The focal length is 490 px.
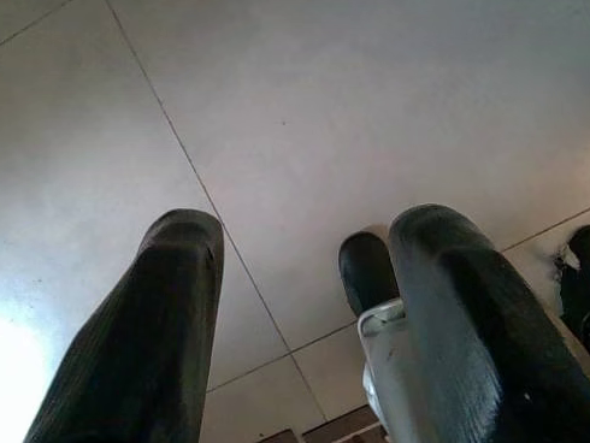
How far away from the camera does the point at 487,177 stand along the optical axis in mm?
636

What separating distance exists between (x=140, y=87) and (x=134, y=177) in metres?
0.127

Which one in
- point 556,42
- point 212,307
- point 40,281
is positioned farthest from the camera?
point 40,281

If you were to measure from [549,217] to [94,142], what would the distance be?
0.623 meters

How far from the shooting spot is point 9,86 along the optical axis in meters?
0.686

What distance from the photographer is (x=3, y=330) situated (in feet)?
2.375

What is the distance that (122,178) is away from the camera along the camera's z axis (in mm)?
680

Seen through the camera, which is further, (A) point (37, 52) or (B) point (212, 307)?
(A) point (37, 52)

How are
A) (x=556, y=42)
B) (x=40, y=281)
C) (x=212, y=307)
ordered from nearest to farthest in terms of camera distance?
(x=212, y=307), (x=556, y=42), (x=40, y=281)

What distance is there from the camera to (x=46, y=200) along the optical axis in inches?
27.38

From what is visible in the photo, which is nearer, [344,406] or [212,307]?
[212,307]

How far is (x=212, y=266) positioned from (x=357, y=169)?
1.894 ft

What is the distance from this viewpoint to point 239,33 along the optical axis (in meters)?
0.647

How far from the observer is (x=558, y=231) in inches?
25.08

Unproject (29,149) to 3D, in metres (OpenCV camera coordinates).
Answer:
(-0.388, -0.104, 0.692)

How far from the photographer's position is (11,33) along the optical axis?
2.224ft

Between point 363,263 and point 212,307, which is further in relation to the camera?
point 363,263

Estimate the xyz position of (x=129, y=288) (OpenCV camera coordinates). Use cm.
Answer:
(-2.3, 0.9, 6.9)

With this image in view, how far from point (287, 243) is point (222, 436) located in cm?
29.9

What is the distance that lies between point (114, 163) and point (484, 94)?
50.8 centimetres

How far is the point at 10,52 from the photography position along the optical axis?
68.1 cm

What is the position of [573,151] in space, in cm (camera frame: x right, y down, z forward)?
(35.4, -9.0, 62.5)

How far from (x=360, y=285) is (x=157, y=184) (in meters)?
0.310
